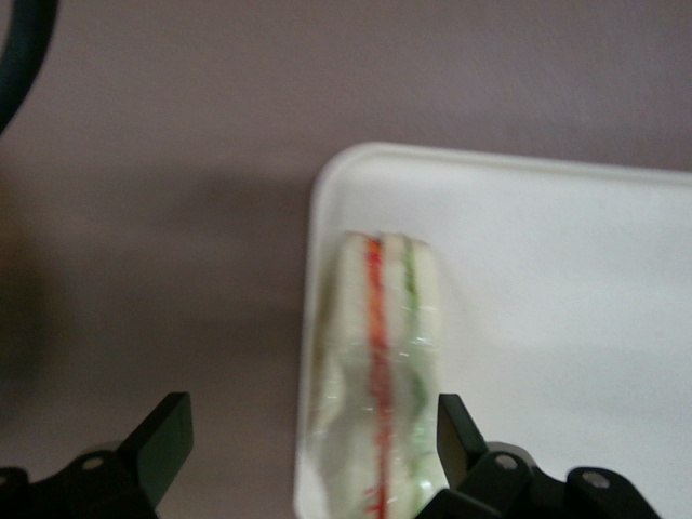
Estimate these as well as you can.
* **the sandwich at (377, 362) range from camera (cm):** 18.0
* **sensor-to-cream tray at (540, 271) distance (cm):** 23.1
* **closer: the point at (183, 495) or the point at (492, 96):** point at (492, 96)
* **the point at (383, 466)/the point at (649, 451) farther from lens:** point at (649, 451)
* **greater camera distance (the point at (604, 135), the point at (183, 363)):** point at (183, 363)
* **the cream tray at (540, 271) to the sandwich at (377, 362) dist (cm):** 11.3
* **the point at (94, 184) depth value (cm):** 24.0
